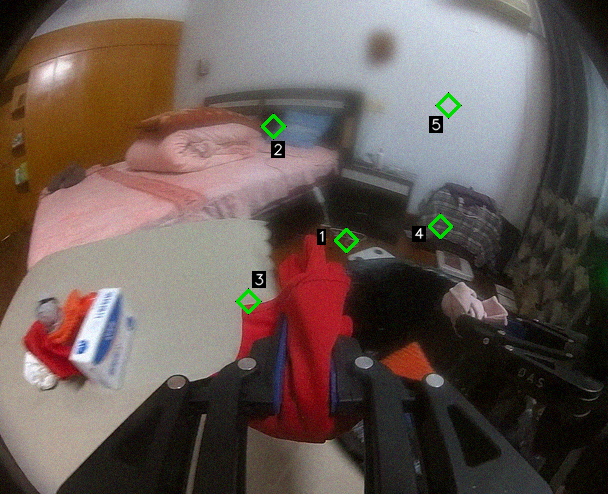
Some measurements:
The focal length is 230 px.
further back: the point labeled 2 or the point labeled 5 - The point labeled 2.
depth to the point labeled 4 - 4.4 ft.
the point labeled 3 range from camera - 1.0 ft.
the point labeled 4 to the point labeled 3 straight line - 4.8 ft.
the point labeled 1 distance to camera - 5.0 ft.
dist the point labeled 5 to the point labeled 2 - 4.9 ft.
